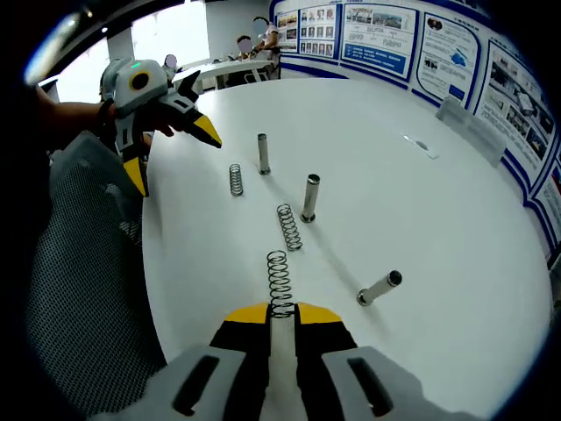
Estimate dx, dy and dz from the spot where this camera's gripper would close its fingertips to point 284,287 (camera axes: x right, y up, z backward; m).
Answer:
(-0.003, -0.002, -0.034)

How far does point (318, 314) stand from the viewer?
0.288 feet

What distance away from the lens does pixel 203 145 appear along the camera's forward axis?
310 mm

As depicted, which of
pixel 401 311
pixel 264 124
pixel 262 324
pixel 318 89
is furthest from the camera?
pixel 318 89

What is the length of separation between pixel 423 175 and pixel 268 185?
28.6cm

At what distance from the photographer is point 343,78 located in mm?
2086

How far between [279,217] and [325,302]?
0.103 meters

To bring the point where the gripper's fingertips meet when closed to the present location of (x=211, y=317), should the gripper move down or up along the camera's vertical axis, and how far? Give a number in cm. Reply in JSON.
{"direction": "down", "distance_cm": 2.8}

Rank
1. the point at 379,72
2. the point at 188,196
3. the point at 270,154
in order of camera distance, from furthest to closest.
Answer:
1. the point at 379,72
2. the point at 270,154
3. the point at 188,196

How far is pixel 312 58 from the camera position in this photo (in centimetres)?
232.5

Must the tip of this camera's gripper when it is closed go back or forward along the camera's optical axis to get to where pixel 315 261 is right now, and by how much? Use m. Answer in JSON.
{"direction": "forward", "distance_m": 0.050}

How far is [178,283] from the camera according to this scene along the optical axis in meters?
0.156

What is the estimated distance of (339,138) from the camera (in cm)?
32.4

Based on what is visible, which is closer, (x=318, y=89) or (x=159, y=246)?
(x=159, y=246)

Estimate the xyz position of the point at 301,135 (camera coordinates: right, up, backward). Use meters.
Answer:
(0.032, 0.152, -0.324)

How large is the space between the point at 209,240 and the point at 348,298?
15.3cm

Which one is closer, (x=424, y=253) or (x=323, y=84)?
(x=424, y=253)

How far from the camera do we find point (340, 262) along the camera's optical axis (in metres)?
0.174

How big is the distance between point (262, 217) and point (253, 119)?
0.279 metres

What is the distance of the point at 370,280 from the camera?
161 mm

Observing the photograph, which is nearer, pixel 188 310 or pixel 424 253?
pixel 188 310

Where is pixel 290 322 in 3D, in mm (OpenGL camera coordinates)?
(6, -90, -140)

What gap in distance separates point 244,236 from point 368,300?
0.139 meters

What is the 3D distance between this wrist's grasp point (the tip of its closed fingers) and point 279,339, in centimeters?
4.2

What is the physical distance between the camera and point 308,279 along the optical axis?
0.538 ft

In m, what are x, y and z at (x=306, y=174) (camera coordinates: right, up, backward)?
(0.031, 0.058, -0.253)

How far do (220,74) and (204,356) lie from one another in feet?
7.467
